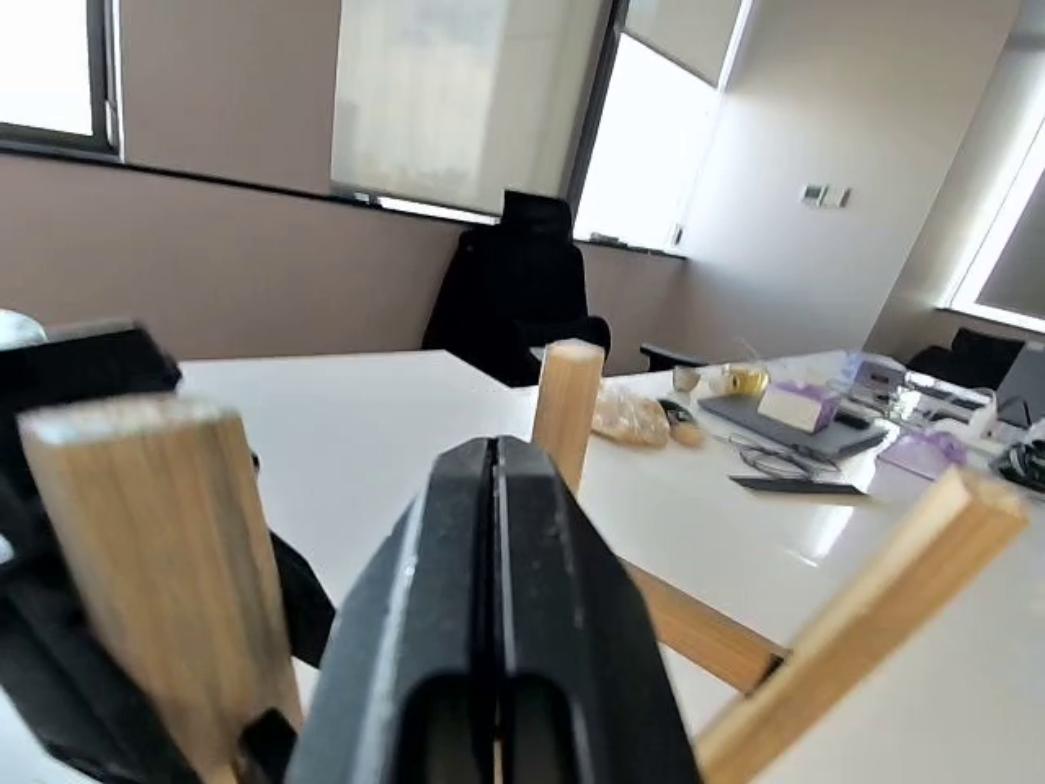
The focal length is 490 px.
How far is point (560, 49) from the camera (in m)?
1.696
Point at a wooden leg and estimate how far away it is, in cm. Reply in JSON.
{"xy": [147, 485], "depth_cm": 9.6}
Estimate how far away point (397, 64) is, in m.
1.393
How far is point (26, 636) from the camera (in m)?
0.108
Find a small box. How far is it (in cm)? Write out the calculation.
Pixel: (807, 407)
Endpoints: (767, 390), (833, 417)
Size in pixels = √((833 - 767)² + (417 - 390)²) = 71 px
Physical size ≈ 12.4 cm
Depth = focal length × physical size / size in pixels = 490 × 12.4 / 71 = 85.6 cm
